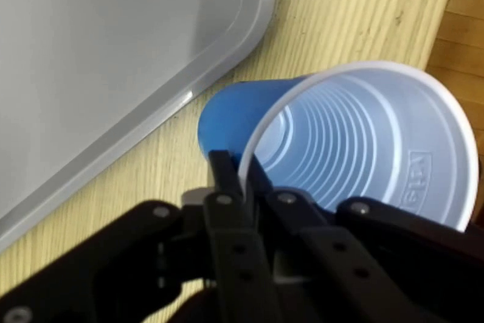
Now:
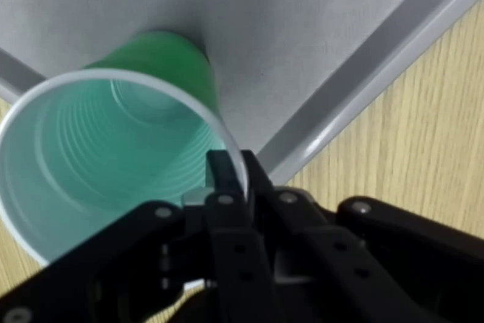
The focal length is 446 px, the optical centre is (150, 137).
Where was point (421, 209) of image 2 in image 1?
hidden
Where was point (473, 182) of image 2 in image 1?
hidden
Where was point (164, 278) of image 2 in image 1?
on the gripper
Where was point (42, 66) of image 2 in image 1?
out of view
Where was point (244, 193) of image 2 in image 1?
on the gripper
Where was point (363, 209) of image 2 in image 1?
on the gripper
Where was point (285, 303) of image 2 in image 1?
on the gripper
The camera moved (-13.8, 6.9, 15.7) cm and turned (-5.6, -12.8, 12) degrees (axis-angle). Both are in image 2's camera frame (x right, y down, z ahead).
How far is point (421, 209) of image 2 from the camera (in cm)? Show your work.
Match in image 1: hidden, so can't triangulate
Depth by eye ≈ 26.9 cm
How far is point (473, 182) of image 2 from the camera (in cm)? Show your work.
Match in image 1: hidden, so can't triangulate
Depth by eye ≈ 25.5 cm
